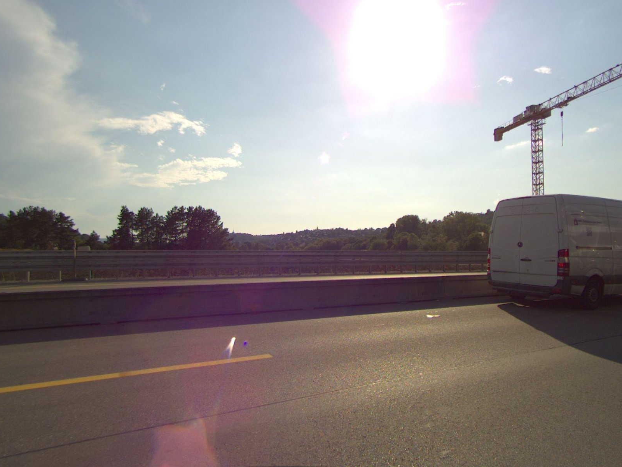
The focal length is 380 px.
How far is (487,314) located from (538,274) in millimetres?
1940

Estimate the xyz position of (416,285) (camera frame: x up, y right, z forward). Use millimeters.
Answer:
(-1263, 2677, 9902)

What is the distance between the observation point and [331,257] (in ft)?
62.6

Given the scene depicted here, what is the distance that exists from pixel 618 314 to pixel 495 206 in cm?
316

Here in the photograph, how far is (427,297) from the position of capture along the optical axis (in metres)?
9.87

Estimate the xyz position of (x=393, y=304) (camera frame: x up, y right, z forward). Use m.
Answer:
(-1.56, 1.88, 8.93)

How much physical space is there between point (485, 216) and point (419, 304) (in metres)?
2.92

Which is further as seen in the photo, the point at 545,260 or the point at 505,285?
the point at 505,285

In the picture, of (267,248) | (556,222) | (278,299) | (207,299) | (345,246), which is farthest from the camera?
(345,246)

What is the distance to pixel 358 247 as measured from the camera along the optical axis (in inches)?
782

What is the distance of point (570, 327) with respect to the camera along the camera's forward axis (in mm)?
6904

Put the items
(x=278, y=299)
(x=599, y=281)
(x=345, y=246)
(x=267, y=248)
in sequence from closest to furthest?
1. (x=278, y=299)
2. (x=599, y=281)
3. (x=267, y=248)
4. (x=345, y=246)

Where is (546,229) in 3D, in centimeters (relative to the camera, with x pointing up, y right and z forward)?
(8, 513, 867)

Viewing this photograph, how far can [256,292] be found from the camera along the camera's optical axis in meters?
7.84

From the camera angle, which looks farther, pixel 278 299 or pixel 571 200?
pixel 571 200

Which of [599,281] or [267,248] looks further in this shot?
[267,248]

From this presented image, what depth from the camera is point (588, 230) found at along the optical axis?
940 centimetres

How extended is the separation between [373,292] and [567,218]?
15.2 feet

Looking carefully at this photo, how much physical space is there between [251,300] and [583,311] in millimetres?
6970

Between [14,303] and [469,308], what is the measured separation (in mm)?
8646

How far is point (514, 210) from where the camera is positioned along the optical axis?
360 inches

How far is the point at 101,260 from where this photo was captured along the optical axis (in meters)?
14.6

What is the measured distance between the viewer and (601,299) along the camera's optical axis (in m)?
10.0
